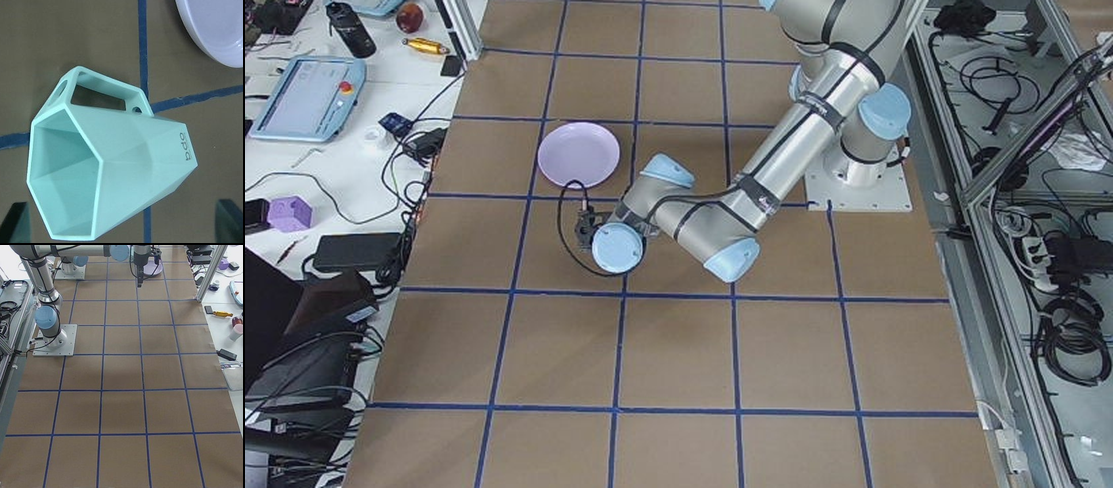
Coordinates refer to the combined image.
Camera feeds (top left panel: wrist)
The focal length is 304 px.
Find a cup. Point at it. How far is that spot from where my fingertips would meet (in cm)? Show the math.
Where the fingertips would meet: at (120, 207), depth ~ 16.0 cm
Cup: at (108, 169), depth ~ 16.5 cm
Ahead = object depth - fingertip depth = 16.5 - 16.0 = 0.5 cm
Right of the fingertips ~ -0.6 cm
Down from the fingertips ~ -1.9 cm
Straight-line distance = sqrt(ahead**2 + right**2 + down**2) = sqrt(0.5**2 + (-0.6)**2 + (-1.9)**2) = 2.1 cm
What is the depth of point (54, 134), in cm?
22.3
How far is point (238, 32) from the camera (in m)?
0.350
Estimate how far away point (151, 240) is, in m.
0.308
